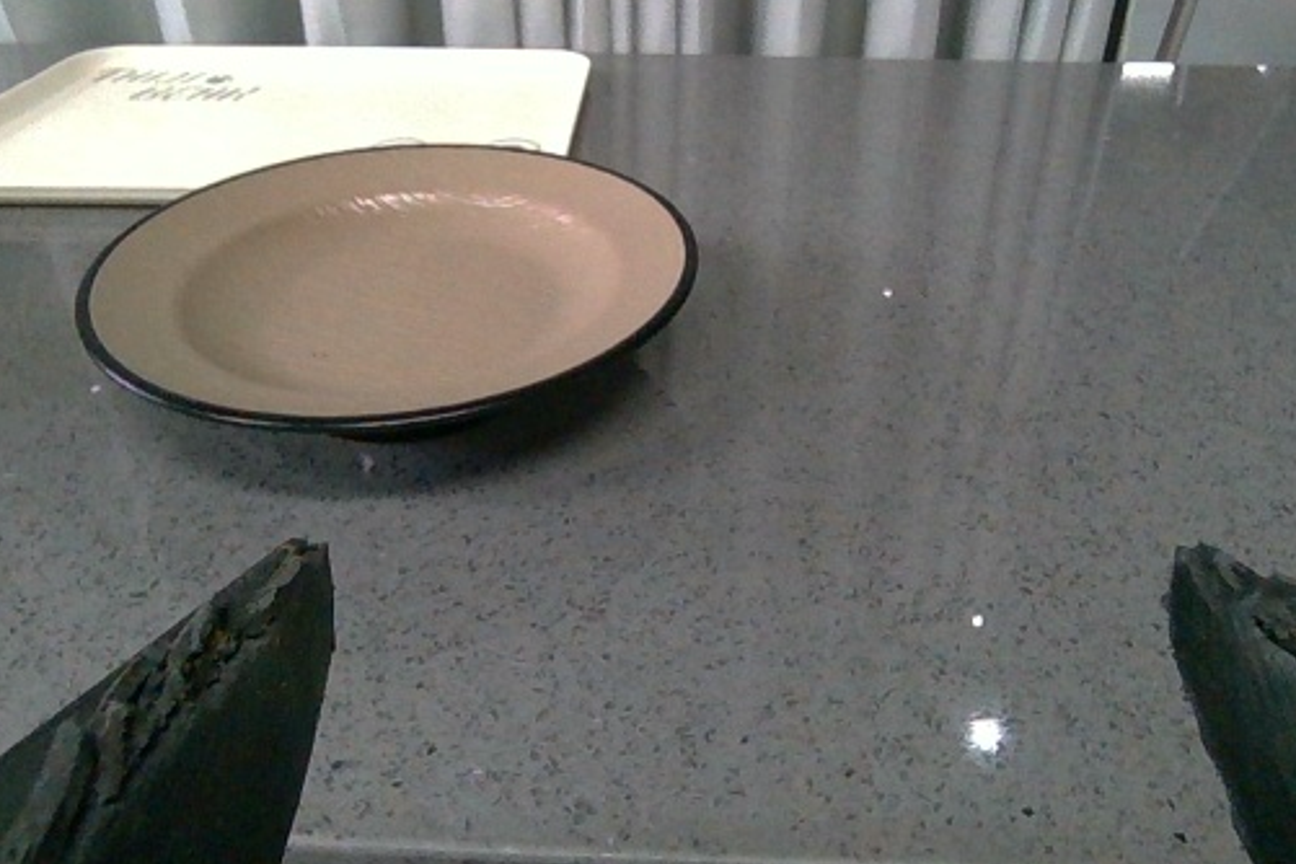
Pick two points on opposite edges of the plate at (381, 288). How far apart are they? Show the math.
Physical size ≈ 21.4 cm
Opposite edges: (77, 310), (694, 272)
Apparent size = √((694 - 77)² + (310 - 272)²) = 618 px
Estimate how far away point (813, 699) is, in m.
0.27
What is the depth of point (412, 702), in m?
0.27
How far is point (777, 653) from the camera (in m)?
0.28
